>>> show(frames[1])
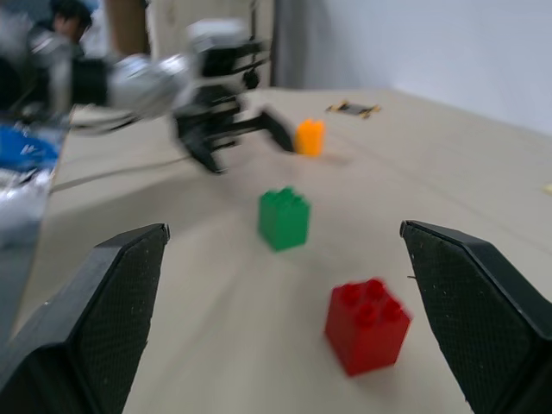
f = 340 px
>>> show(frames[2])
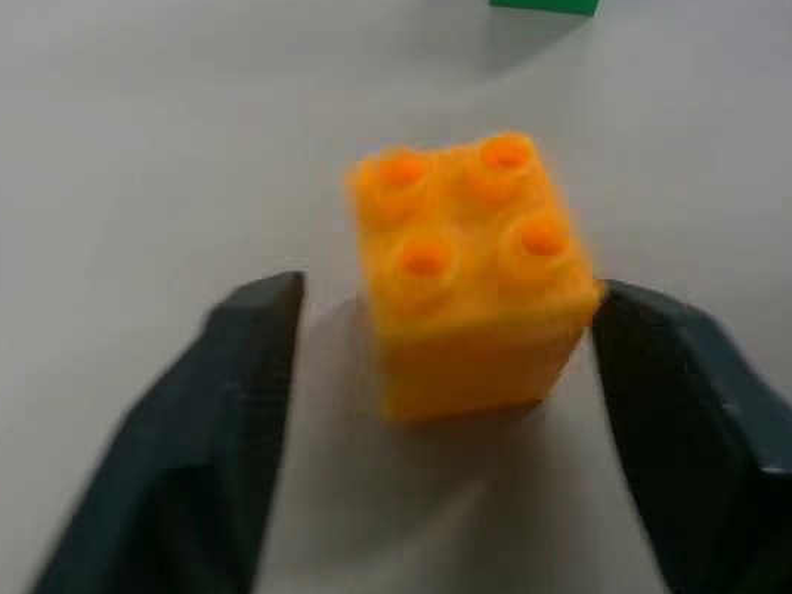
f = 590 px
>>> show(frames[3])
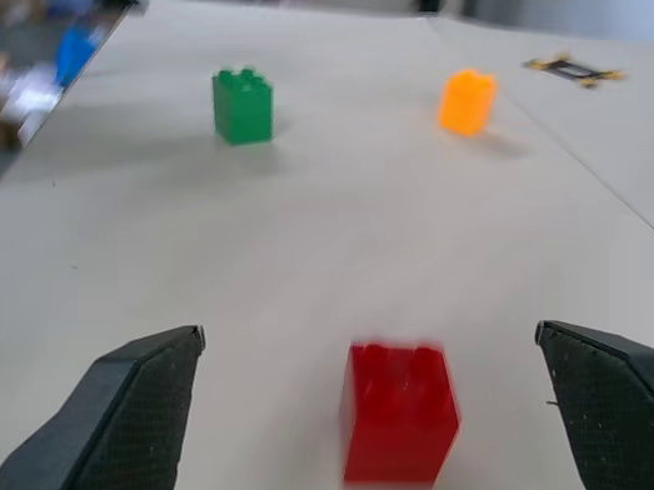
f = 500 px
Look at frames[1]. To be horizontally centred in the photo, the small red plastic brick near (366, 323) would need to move left.
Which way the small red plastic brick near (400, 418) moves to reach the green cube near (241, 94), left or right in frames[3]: left.
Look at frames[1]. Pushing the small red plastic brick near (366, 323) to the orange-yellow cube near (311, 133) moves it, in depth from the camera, farther
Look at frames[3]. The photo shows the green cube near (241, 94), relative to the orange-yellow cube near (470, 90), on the left.
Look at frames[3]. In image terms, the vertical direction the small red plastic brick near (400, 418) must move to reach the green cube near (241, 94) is up.
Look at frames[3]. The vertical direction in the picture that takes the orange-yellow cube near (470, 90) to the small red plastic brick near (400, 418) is down.
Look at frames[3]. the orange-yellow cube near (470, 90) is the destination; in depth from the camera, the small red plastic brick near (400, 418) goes farther
